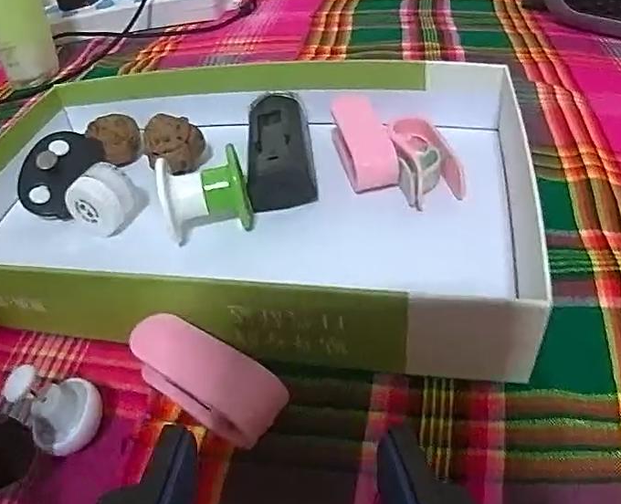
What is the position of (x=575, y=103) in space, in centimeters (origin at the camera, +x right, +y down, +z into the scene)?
(14.4, -8.3, 27.5)

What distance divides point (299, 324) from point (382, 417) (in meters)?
0.036

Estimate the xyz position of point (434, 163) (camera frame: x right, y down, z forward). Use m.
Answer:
(0.050, -0.036, 0.221)

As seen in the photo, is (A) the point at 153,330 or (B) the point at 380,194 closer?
(A) the point at 153,330

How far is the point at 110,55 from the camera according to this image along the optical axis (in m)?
0.417

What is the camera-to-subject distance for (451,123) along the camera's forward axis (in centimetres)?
25.9

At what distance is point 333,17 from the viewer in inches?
16.12

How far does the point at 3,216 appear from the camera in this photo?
0.828 feet

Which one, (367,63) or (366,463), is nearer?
(366,463)

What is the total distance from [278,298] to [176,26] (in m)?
0.377

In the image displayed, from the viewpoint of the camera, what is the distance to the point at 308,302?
0.487 ft

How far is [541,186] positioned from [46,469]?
0.217 meters

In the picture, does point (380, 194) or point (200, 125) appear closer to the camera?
point (380, 194)

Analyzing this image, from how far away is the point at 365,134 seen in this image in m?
0.224

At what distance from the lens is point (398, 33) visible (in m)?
0.373

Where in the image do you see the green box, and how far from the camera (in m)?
(80, 301), 0.171 m

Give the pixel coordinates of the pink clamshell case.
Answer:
[208, 385]

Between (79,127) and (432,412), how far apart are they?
0.832 ft

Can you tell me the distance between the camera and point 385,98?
0.257 m
